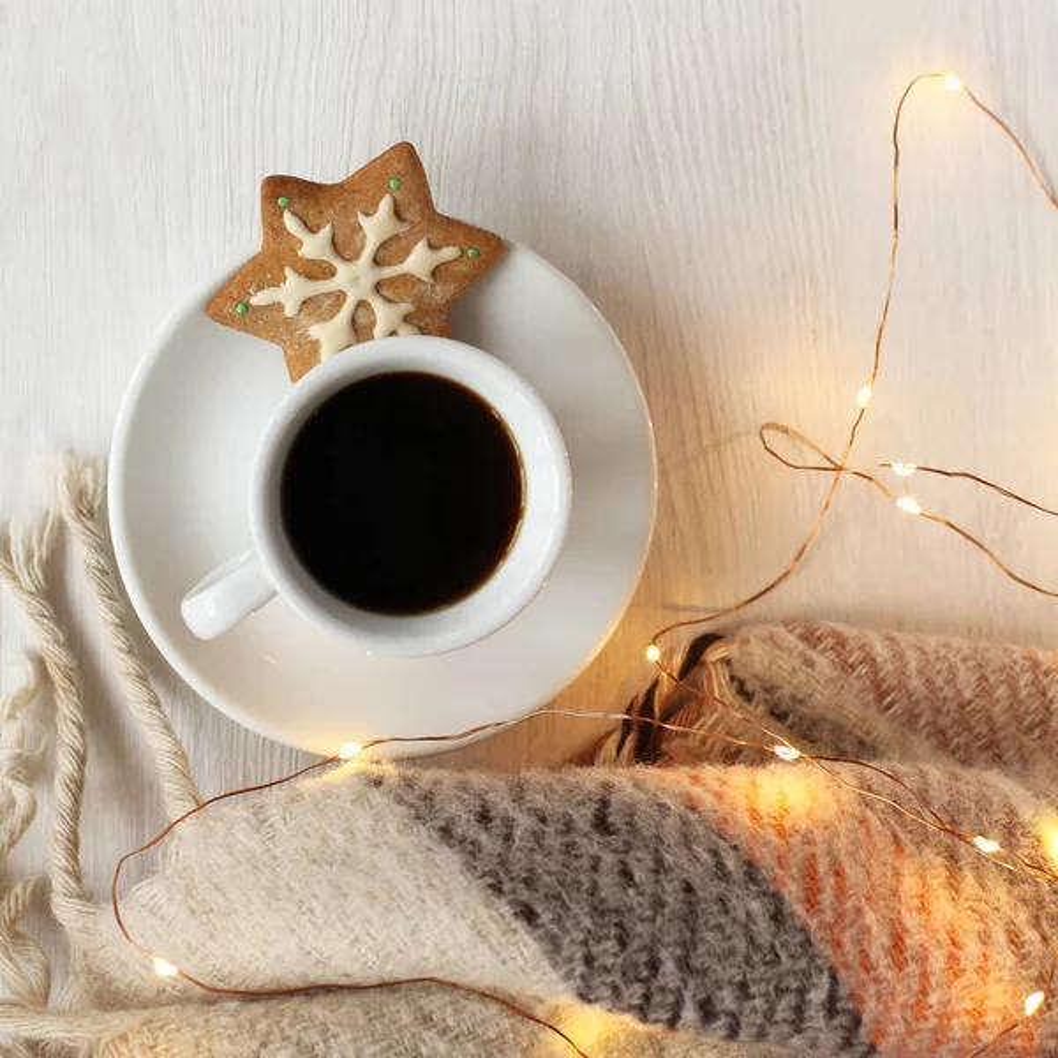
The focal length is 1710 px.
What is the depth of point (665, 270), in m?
0.51
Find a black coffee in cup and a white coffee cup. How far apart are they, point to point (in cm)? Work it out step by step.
Black coffee in cup: at (402, 492), depth ~ 46.5 cm
White coffee cup: at (367, 625), depth ~ 44.3 cm
Difference across the image ~ 3.6 cm
Depth difference = 46.5 - 44.3 = 2.2 cm
Total distance = sqrt(difference across the image**2 + depth difference**2) = sqrt(3.6**2 + 2.2**2) = 4.2 cm
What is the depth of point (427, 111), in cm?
50.6
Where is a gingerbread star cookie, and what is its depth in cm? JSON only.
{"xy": [355, 263], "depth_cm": 45.4}
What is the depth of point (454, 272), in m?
0.46
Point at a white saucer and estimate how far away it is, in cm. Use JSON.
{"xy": [284, 651], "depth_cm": 47.6}
